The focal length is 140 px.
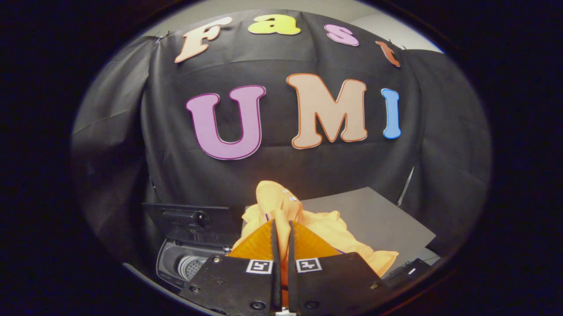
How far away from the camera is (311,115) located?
46.9 cm

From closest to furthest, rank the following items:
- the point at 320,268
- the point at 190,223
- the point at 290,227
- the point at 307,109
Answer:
the point at 320,268
the point at 290,227
the point at 190,223
the point at 307,109

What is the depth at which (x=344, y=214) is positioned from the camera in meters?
0.309

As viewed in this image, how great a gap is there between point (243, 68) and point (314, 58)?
26.1 cm

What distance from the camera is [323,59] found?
391mm

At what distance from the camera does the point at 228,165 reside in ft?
1.767

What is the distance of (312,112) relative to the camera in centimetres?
46.4

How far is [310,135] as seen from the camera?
502mm

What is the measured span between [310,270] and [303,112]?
490 millimetres

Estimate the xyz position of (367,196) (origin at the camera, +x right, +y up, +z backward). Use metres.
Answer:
(0.239, -0.109, -0.362)

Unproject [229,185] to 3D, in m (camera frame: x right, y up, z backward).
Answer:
(-0.231, -0.104, -0.570)

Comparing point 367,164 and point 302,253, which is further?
point 367,164

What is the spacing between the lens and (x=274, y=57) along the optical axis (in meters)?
0.372

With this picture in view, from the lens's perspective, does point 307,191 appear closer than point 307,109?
No

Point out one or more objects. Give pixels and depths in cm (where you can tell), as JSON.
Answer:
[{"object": "yellow-orange garment", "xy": [325, 230]}, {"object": "flat grey tabletop", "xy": [387, 219], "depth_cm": 25.8}, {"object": "small square black-and-white marker", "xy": [258, 266], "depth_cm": 5.7}, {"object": "washing machine", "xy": [176, 263]}]

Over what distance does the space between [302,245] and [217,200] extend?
1.988 feet

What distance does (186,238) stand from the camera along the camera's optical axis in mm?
327

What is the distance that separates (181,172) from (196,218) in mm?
308
